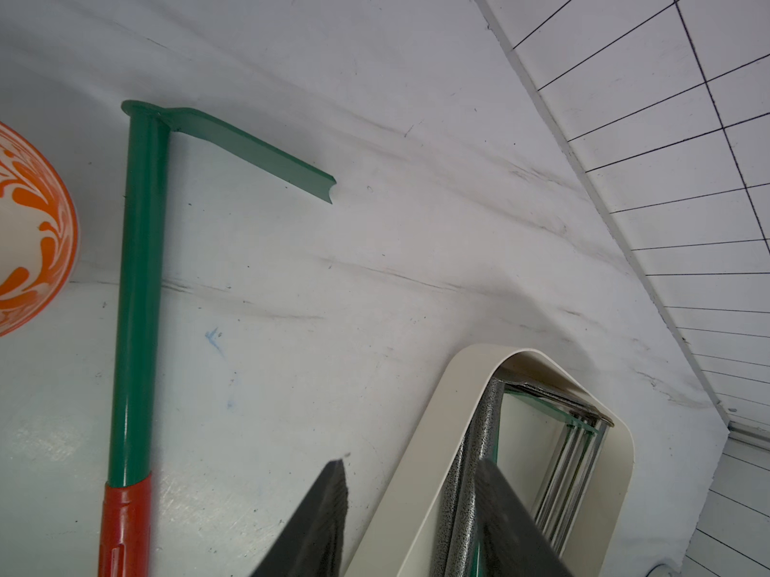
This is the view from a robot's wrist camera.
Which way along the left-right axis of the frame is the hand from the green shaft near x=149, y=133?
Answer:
right
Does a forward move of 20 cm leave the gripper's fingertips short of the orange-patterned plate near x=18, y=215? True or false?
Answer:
false
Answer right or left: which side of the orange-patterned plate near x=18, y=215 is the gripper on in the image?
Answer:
right
